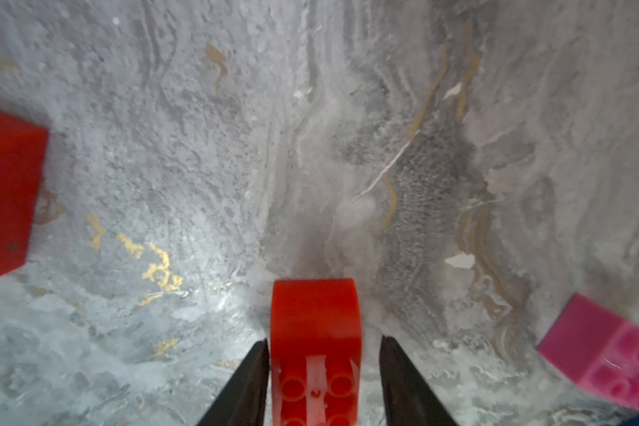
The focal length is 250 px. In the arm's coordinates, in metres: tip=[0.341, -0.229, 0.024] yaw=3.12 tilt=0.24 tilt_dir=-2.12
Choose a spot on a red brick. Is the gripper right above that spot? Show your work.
Red brick: pixel (315, 342)
Going straight down, the gripper lands at: (325, 349)
Error right in the picture ≈ -0.004 m
Error up in the picture ≈ 0.014 m
Picture right, in the arm's axes = (cos(yaw), sin(yaw)) = (cos(3.12), sin(3.12)) = (-1.000, 0.022)
Picture up, in the arm's axes = (-sin(yaw), cos(yaw)) = (-0.022, -1.000)
Move = error right × picture right + error up × picture up = -0.004 × (-1.000, 0.022) + 0.014 × (-0.022, -1.000) = (0.004, -0.014) m
Goal = tip + move = (0.341, -0.229) + (0.004, -0.014) = (0.345, -0.243) m
Length of the move = √(0.004² + (-0.014)²) = 0.015 m
Lined up (within 0.02 m)? 0.015 < 0.02, so yes
